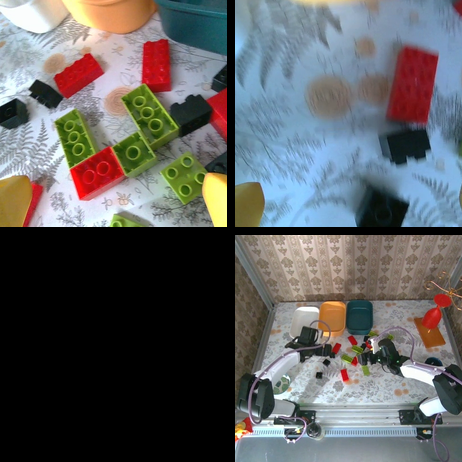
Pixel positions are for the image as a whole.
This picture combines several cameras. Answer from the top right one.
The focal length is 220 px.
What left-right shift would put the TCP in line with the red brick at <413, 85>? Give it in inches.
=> That's 1.7 in right.
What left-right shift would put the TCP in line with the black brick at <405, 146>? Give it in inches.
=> That's 1.3 in right.
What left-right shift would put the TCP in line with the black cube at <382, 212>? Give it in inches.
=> That's 0.7 in right.
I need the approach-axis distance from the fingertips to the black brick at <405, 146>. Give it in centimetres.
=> 6.8 cm or so.
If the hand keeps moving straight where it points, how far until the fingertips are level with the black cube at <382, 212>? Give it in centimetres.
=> 4.7 cm.
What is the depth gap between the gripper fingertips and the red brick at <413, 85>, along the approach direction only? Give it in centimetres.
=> The red brick at <413, 85> is 10.6 cm ahead.
